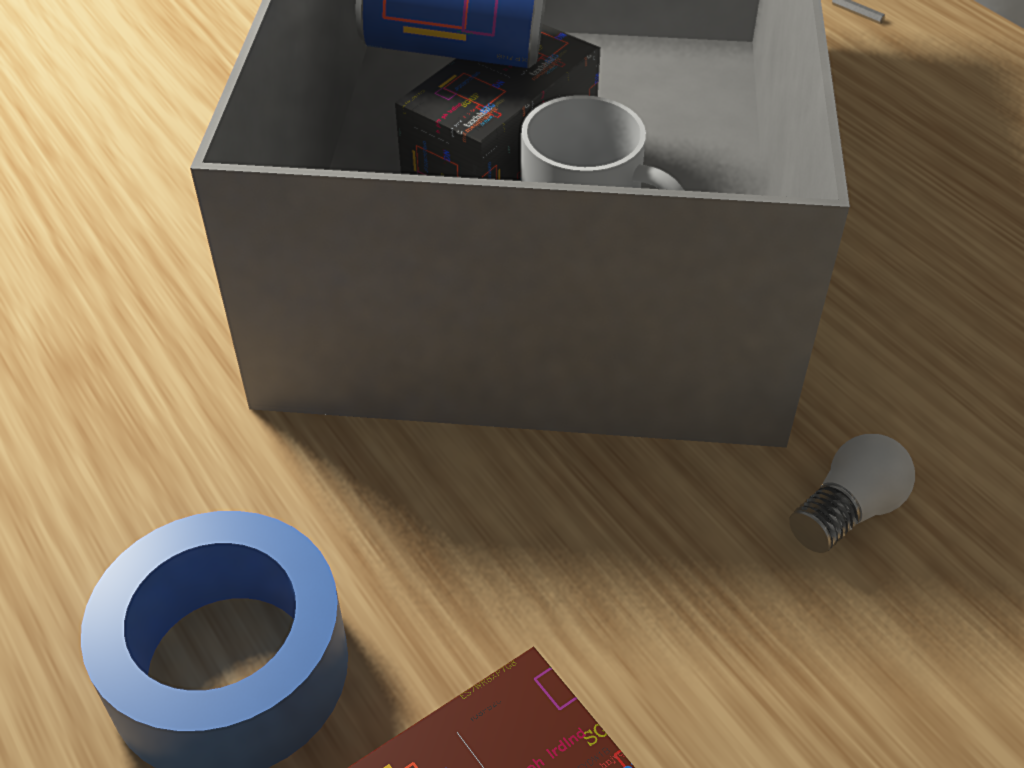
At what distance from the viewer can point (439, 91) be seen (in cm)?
75.7

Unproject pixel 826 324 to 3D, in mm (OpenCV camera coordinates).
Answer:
(189, -36, 737)

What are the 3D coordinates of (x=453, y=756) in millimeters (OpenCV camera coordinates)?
(-22, 141, 466)

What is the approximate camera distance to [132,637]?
1.831 ft

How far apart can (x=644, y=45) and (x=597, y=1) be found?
0.048m

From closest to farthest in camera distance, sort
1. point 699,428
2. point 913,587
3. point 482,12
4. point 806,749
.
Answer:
point 806,749
point 913,587
point 699,428
point 482,12

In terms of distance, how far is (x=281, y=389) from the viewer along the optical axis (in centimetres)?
67.7

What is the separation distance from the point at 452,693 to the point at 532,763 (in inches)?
4.57

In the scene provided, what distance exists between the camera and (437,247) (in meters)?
0.588

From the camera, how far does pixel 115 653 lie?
535 millimetres

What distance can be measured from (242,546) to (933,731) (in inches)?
12.97

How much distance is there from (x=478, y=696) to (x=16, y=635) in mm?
254

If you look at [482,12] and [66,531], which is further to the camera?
[482,12]

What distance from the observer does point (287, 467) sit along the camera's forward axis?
665mm

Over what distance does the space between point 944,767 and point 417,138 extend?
460 millimetres

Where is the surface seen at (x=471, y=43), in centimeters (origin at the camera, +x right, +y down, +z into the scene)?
(-2.4, -20.4, 73.6)

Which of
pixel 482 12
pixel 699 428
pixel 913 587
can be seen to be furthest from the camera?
pixel 482 12

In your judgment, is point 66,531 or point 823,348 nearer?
point 66,531

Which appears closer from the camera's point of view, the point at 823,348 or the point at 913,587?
the point at 913,587

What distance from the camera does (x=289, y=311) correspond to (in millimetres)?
630

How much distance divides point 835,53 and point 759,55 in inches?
3.20

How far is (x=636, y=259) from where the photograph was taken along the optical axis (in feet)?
1.909

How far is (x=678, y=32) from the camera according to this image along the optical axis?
3.067ft
